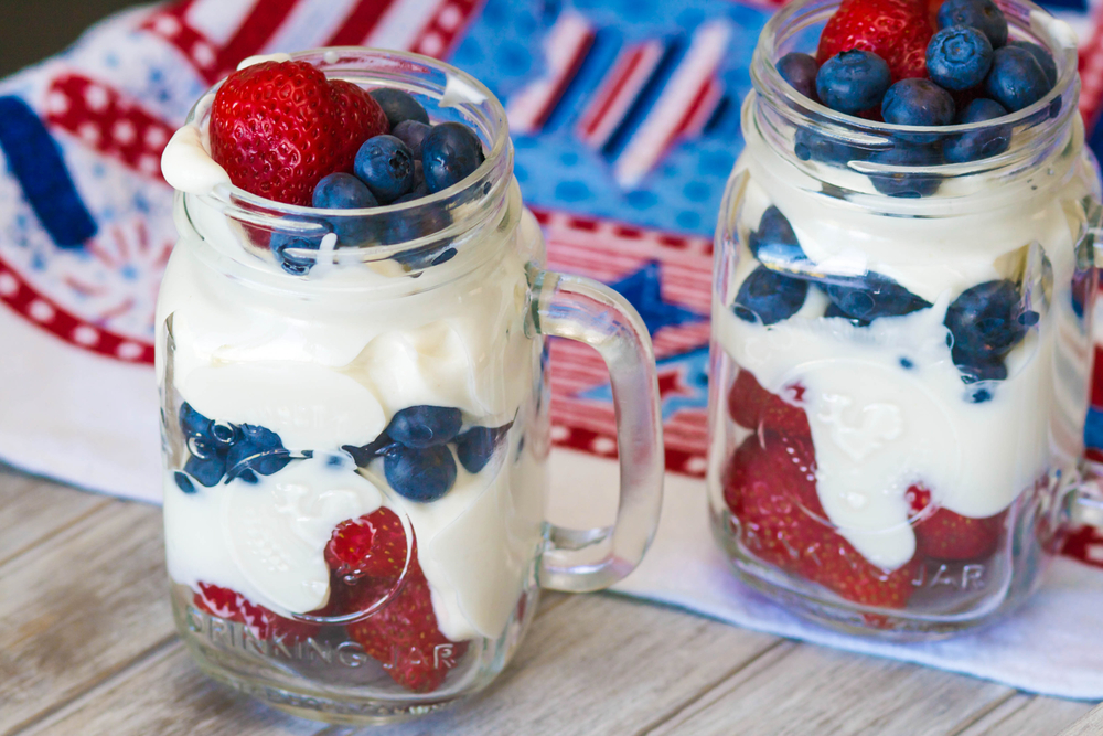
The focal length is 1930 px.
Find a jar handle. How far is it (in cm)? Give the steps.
Location: (633, 429)
Opposite edges: (596, 281), (616, 582)
Apparent size = √((616 − 596)² + (582 − 281)²) = 302 px
Physical size ≈ 6.6 cm
Depth = focal length × physical size / apparent size = 1930 × 6.6 / 302 = 42.2 cm
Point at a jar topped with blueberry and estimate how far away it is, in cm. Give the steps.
Location: (372, 391)
Opposite edges: (344, 49), (399, 716)
Apparent size = √((399 − 344)² + (716 − 49)²) = 669 px
Physical size ≈ 13.9 cm
Depth = focal length × physical size / apparent size = 1930 × 13.9 / 669 = 40.1 cm
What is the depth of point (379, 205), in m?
0.381
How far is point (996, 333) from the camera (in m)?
0.410
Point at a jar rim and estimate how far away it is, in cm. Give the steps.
Location: (448, 199)
Opposite edges: (183, 194), (507, 132)
Apparent size = √((507 − 183)² + (194 − 132)²) = 330 px
Physical size ≈ 6.8 cm
Depth = focal length × physical size / apparent size = 1930 × 6.8 / 330 = 39.8 cm
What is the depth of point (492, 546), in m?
0.416
